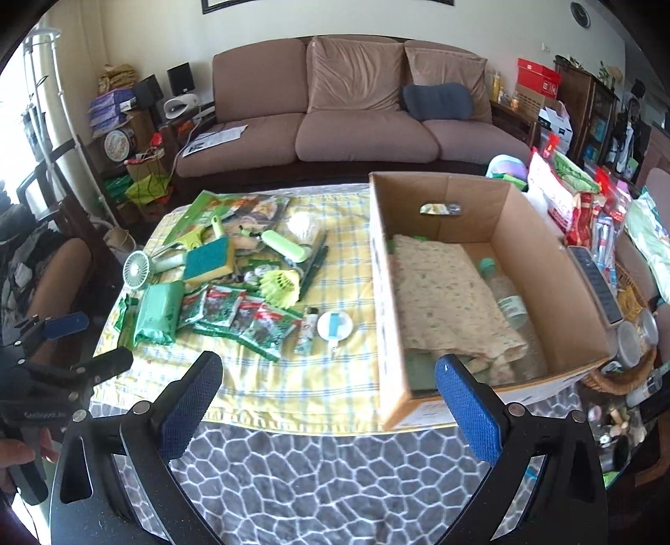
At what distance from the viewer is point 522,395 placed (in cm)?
17.8

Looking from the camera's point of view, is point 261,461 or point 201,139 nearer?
point 261,461

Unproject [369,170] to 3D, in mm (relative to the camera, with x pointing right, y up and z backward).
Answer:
(178, 478, -1064)

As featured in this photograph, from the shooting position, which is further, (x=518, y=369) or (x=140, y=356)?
(x=140, y=356)

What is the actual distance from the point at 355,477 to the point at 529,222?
452 mm

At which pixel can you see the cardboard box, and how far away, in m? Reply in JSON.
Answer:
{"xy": [545, 268], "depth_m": 0.294}

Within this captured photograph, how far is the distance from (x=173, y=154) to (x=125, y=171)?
0.699 m

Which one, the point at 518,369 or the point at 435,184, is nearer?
the point at 518,369

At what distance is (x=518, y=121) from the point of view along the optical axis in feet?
3.266

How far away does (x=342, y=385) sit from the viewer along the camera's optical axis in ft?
1.054

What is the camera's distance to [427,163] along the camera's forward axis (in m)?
1.029

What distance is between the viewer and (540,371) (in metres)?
0.245

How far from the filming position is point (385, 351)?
0.905 ft

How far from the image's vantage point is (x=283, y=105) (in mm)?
1279

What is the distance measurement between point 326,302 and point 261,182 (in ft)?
2.989

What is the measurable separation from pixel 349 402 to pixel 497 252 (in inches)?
15.87

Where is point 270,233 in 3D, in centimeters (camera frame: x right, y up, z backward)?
(-10.8, 8.4, -46.7)

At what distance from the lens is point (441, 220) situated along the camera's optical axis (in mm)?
441
